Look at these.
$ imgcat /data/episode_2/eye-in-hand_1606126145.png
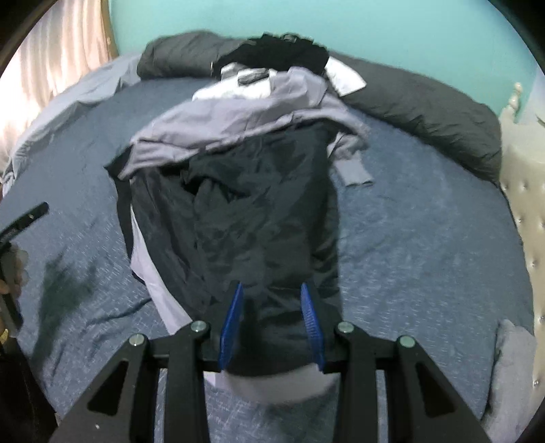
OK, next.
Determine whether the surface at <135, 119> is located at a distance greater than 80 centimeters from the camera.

nope

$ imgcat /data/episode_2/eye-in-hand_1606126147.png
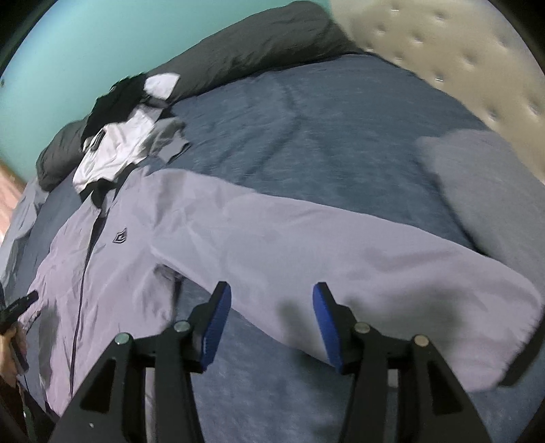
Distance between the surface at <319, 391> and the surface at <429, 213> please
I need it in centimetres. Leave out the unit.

22.8

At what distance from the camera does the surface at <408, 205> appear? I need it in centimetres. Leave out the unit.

21.6

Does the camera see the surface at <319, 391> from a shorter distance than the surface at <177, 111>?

yep

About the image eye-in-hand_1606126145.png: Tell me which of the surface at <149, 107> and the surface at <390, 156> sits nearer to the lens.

surface at <390, 156>

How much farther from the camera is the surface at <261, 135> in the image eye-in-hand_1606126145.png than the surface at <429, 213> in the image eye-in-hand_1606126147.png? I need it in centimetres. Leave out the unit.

16.6

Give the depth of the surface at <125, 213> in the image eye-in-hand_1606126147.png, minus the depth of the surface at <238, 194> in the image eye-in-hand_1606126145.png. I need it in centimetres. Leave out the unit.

9.1

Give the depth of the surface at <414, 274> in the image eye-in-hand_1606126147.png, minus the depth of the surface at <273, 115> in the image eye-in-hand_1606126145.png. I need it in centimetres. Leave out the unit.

-22.3

